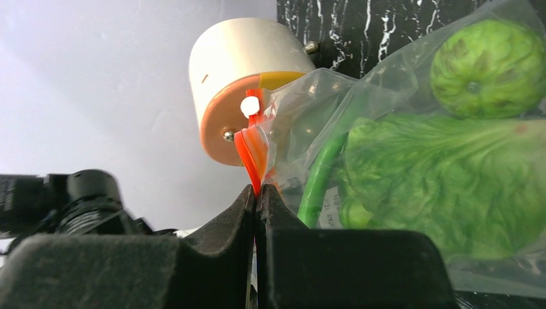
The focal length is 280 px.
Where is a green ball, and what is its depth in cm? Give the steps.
Pixel: (488, 70)
Edge pixels: (488, 20), (488, 118)
Span in the image = 118 - 20 = 98 px
True span ≈ 9.3 cm
Distance from the camera = focal length × true span / span in the image = 280 × 9.3 / 98 = 26.6 cm
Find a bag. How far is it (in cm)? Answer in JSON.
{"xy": [404, 149], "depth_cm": 24.1}
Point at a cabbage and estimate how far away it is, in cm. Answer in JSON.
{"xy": [442, 175], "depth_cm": 23.0}
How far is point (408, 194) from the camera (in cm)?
23.2
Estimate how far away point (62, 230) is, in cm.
24.2
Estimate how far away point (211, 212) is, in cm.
82.8
